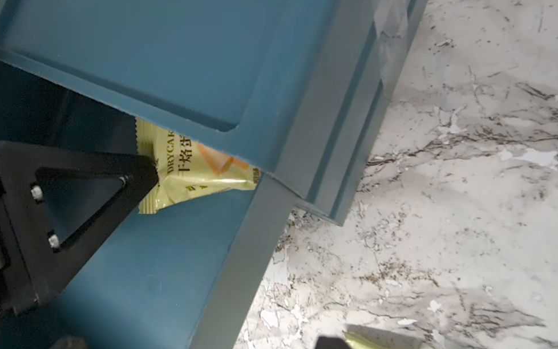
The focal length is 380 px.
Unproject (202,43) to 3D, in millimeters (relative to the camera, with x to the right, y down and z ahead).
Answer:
(-30, -47, 142)

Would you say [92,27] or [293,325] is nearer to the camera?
[92,27]

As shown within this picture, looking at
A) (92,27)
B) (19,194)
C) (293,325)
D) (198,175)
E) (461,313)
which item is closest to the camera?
(19,194)

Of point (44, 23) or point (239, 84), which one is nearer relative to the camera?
point (239, 84)

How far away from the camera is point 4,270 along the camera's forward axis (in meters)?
0.125

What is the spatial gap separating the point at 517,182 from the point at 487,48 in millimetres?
99

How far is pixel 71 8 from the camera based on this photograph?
0.166 metres

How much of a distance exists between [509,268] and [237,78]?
256mm

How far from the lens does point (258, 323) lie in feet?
1.115

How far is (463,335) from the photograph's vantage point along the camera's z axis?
0.308m

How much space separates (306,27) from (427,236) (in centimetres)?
23.2

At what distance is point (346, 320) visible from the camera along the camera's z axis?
0.325 metres

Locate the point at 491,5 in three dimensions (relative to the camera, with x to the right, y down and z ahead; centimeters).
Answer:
(16.1, -12.7, 34.4)

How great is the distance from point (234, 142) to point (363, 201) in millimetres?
227

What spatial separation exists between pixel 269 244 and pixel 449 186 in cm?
20.0

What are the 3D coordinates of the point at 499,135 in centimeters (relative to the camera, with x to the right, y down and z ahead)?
(15.4, -2.9, 32.6)

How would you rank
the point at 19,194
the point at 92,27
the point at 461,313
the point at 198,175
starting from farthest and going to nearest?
the point at 461,313, the point at 198,175, the point at 92,27, the point at 19,194

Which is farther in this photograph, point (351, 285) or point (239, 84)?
point (351, 285)

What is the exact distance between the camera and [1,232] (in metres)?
0.125

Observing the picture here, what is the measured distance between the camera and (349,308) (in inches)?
12.84

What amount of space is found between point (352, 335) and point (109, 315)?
0.185m

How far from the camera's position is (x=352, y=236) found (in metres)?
0.335

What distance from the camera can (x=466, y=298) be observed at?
31.1 centimetres
